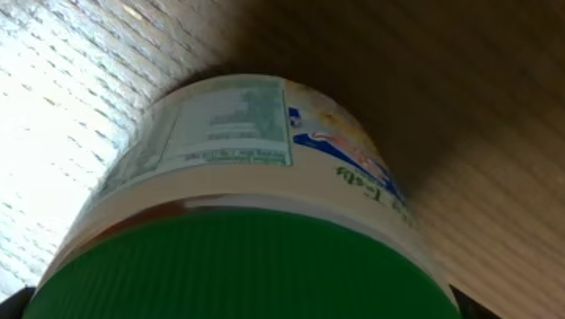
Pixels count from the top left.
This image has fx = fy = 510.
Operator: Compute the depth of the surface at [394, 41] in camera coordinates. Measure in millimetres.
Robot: approximately 116 mm
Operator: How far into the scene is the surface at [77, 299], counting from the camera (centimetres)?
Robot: approximately 6.3 cm
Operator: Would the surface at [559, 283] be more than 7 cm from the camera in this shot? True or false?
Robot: true
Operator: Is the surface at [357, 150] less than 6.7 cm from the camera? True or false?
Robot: false
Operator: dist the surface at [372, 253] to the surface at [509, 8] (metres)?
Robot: approximately 0.071 m
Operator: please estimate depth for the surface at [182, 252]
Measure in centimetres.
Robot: approximately 6.5 cm
